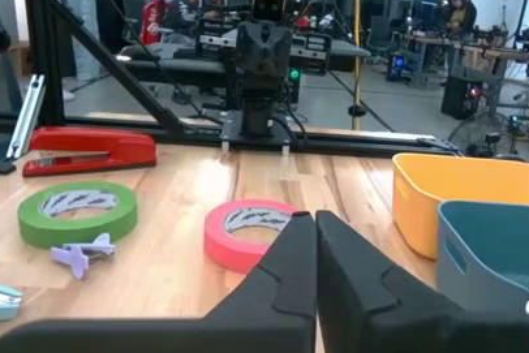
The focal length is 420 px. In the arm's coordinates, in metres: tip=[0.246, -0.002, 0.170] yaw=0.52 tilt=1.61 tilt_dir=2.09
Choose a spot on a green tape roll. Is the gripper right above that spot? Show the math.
Green tape roll: pixel (47, 231)
Going straight down, the gripper lands: below the image
Offset right in the image ≈ -0.219 m
Offset up in the image ≈ 0.272 m
Image right, in the arm's axes = (cos(yaw), sin(yaw)) = (cos(0.52), sin(0.52)) = (0.868, 0.497)
Image up, in the arm's axes = (-sin(yaw), cos(yaw)) = (-0.497, 0.868)
Move = offset right · image right + offset up · image up = -0.219 · (0.868, 0.497) + 0.272 · (-0.497, 0.868) = (-0.325, 0.127) m
Goal = tip + move = (0.246, -0.002) + (-0.325, 0.127) = (-0.079, 0.125) m
Distance to move = √((-0.325)² + 0.127²) = 0.349 m
Lined up (within 0.02 m)? 0.349 ≥ 0.02, so no
